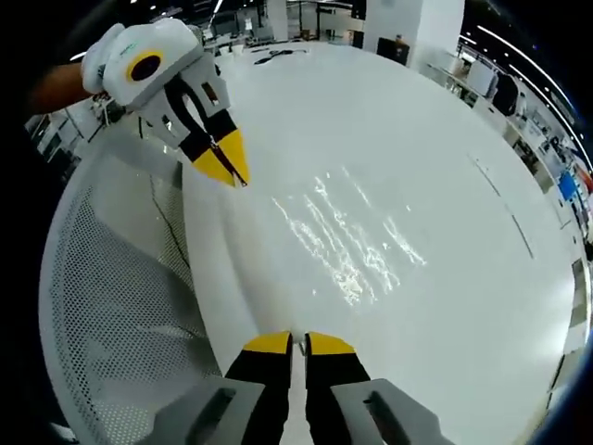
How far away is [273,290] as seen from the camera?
0.188 m

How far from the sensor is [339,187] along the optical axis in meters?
0.243

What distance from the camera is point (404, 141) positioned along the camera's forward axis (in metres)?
0.294

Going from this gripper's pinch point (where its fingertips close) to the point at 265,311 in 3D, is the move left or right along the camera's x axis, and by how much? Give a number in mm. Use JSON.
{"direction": "left", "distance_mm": 42}

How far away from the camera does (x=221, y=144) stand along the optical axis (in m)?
0.143

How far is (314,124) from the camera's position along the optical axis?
311 mm

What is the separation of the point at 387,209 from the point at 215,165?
203 millimetres

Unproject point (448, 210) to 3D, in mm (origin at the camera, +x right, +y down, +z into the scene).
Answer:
(227, -40, 226)

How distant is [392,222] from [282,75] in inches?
22.88

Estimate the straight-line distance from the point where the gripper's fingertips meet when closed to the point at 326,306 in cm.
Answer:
5.6

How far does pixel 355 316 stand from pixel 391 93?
60.3 centimetres

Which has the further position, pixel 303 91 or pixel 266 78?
pixel 266 78

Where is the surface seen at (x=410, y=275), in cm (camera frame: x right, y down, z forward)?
(12.6, 4.3, 18.9)

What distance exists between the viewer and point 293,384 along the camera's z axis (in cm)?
14.6

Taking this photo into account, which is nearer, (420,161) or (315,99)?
(420,161)

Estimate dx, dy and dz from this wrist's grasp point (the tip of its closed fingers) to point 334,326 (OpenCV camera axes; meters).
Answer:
(0.025, 0.030, 0.043)

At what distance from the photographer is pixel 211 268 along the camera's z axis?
0.199m

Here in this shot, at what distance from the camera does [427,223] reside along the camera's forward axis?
21.7 cm

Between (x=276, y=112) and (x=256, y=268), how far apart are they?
317mm

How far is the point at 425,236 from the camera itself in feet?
0.684

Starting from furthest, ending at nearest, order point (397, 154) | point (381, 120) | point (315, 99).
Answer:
point (315, 99)
point (381, 120)
point (397, 154)

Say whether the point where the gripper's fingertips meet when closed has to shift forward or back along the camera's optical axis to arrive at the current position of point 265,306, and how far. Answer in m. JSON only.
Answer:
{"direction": "forward", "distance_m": 0.054}

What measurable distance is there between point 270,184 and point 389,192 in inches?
6.34

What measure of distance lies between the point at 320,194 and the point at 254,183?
0.291ft

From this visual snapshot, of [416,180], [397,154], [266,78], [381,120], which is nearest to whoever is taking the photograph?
[416,180]

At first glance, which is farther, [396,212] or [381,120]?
[381,120]

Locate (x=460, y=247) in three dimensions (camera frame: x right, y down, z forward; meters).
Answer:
(0.224, 0.013, 0.200)
